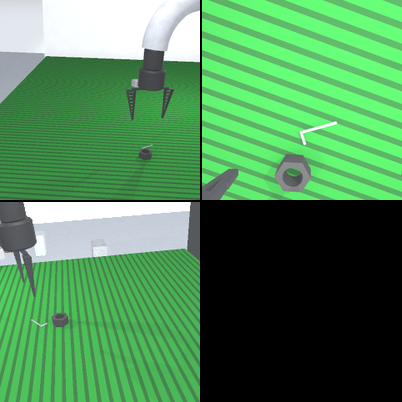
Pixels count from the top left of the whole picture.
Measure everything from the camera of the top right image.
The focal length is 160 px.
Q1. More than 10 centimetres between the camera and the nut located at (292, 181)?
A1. Yes.

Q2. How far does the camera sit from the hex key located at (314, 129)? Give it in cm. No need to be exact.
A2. 20 centimetres.

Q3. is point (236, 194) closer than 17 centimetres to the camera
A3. No.

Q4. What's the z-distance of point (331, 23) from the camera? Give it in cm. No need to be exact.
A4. 18 centimetres.

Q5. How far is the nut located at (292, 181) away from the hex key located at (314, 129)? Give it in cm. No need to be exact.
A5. 7 centimetres.

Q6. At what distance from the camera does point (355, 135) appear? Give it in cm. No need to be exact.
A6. 20 centimetres.

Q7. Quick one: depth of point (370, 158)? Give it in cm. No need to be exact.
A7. 21 centimetres.

